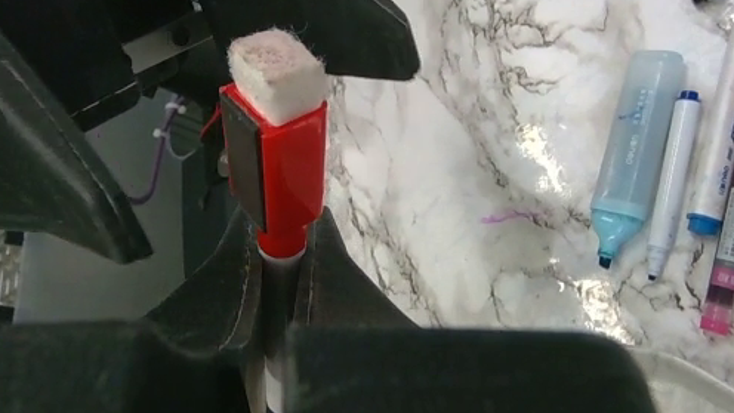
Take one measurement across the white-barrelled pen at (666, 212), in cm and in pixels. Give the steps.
True size ≈ 8.5 cm
Endpoints: (653, 279), (692, 91)
Apparent size = sqrt((692 - 653)^2 + (279 - 91)^2) = 192 px
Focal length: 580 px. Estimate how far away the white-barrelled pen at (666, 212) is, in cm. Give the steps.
Depth = focal length * true size / apparent size = 580 * 8.5 / 192 = 25.7 cm
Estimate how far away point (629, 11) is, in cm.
29.3
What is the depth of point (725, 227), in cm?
23.1
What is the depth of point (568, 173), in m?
0.29
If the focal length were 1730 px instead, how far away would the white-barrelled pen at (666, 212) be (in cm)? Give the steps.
Depth = focal length * true size / apparent size = 1730 * 8.5 / 192 = 76.6 cm
